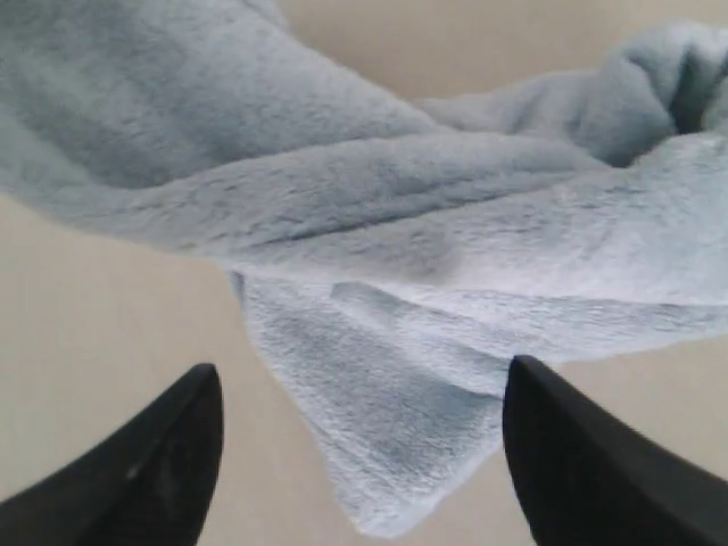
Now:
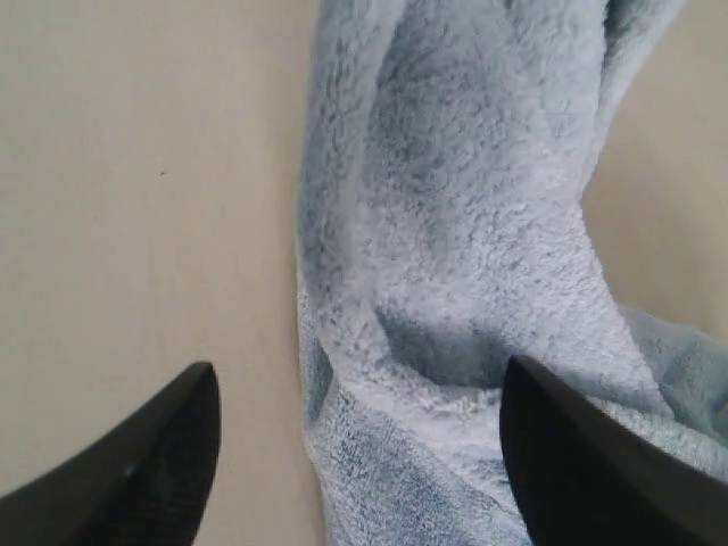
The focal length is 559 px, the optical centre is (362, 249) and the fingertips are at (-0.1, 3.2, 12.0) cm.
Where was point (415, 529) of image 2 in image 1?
[365, 380]
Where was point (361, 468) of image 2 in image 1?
[285, 346]
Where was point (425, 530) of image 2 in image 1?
[376, 378]
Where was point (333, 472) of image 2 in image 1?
[268, 360]
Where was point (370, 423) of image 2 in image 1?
[292, 309]
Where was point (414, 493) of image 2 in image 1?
[359, 351]
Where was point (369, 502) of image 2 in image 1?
[301, 371]
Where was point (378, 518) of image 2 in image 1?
[314, 381]
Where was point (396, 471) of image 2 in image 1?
[335, 339]
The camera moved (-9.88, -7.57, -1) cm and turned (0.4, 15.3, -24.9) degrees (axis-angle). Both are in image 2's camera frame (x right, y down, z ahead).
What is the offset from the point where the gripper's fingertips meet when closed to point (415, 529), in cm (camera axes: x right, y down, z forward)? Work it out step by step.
In image 1: (365, 380)
Lens distortion: small
Corrected for the turn = (365, 380) rotated by (-0.4, -15.3, 24.9) degrees = (157, 346)
Disparity in x = 157 − 415 = -258 px
Pixels from centre = 157 − 362 = -205 px
Depth = (focal length × move right − pixels from centre × move ahead) / disparity = (559 × (-9.88) − (-205) × (-1)) / (-258) = (-5522.92 − 205) / (-258) = -5727.92 / (-258) = 22.2 cm
Right of the camera = (x − centre x) × depth / focal length = (415 − 362) × 22.2 / 559 = 2.1 cm
Down from the camera = (y − centre y) × depth / focal length = (529 − 249) × 22.2 / 559 = 11.1 cm
Offset = (right, down, depth) − fingertips = (2.1, 11.1, 22.2) − (-0.1, 3.2, 12.0) = (2.2, 7.9, 10.2) cm
Would closing now pinch that exact spot? no
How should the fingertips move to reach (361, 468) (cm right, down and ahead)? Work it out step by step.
In image 1: (285, 346)
Lens distortion: small
Corrected for the turn = (285, 346) rotated by (-0.4, -15.3, 24.9) degrees = (89, 279)
Disparity in x = 89 − 361 = -272 px
Pixels from centre = 89 − 362 = -273 px
Depth = (focal length × move right − pixels from centre × move ahead) / disparity = (559 × (-9.88) − (-273) × (-1)) / (-272) = (-5522.92 − 273) / (-272) = -5795.92 / (-272) = 21.3 cm
Right of the camera = (x − centre x) × depth / focal length = (361 − 362) × 21.3 / 559 = 0.0 cm
Down from the camera = (y − centre y) × depth / focal length = (468 − 249) × 21.3 / 559 = 8.3 cm
Offset = (right, down, depth) − fingertips = (0.0, 8.3, 21.3) − (-0.1, 3.2, 12.0) = (0.1, 5.1, 9.3) cm
Would closing now pinch that exact spot? no
